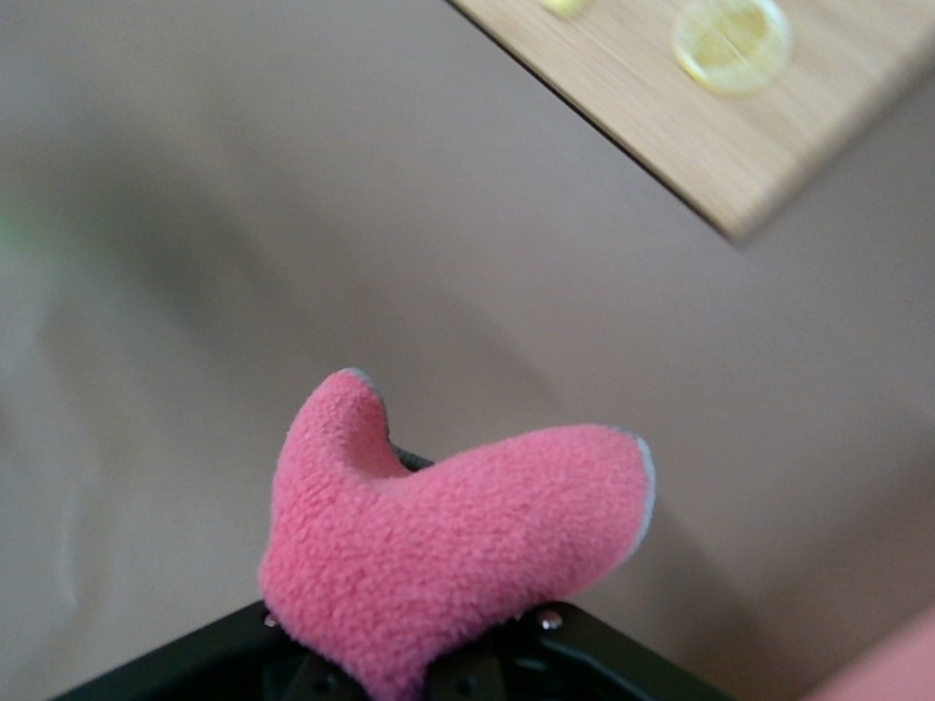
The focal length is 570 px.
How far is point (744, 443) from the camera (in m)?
0.342
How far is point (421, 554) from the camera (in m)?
0.098
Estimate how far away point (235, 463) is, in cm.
48.9
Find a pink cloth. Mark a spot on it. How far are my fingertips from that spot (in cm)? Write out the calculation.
Where the fingertips would meet: pixel (433, 558), depth ≈ 16.4 cm
Pink cloth: pixel (390, 565), depth ≈ 9.6 cm
Forward = object depth - fingertip depth = 9.6 - 16.4 = -6.8 cm
Right of the fingertips ≈ -0.3 cm
Down from the fingertips ≈ -2.3 cm
Distance = sqrt(forward^2 + right^2 + down^2) = sqrt((-6.8)^2 + (-0.3)^2 + (-2.3)^2) = 7.2 cm
